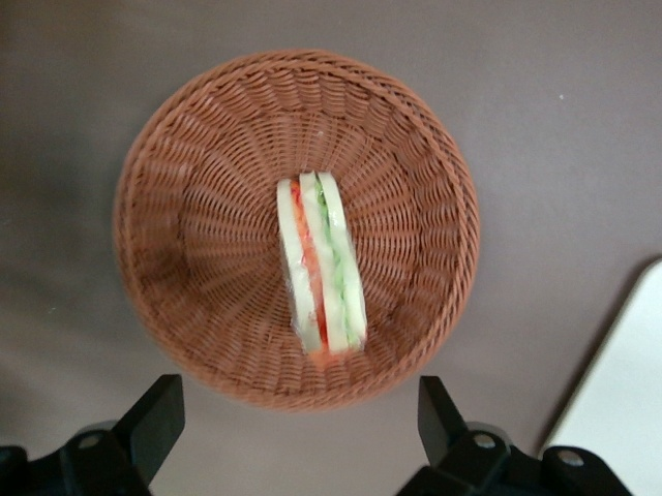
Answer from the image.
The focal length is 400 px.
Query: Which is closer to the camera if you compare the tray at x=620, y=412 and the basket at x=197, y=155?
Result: basket
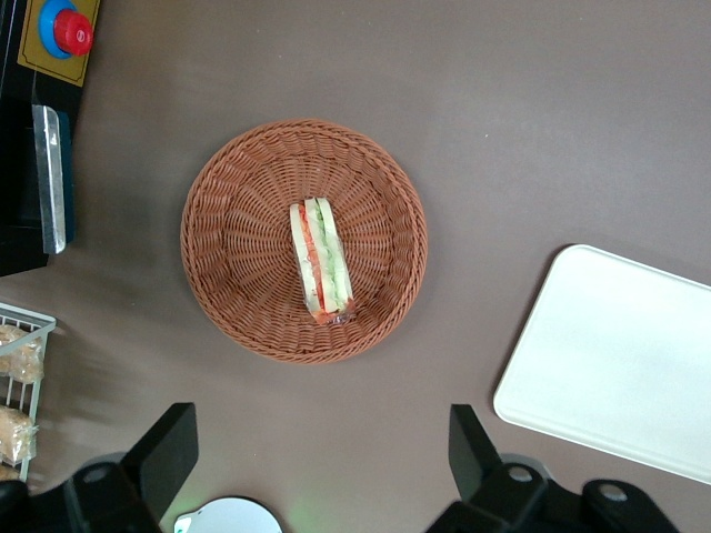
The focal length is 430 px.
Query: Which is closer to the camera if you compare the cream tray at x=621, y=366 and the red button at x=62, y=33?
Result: red button
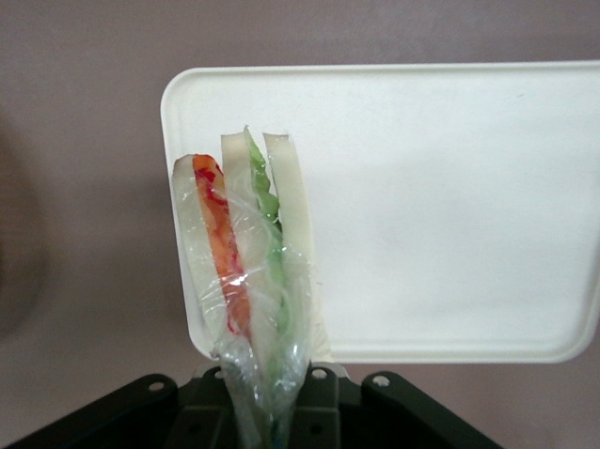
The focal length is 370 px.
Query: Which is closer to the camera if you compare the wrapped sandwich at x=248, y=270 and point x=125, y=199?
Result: wrapped sandwich at x=248, y=270
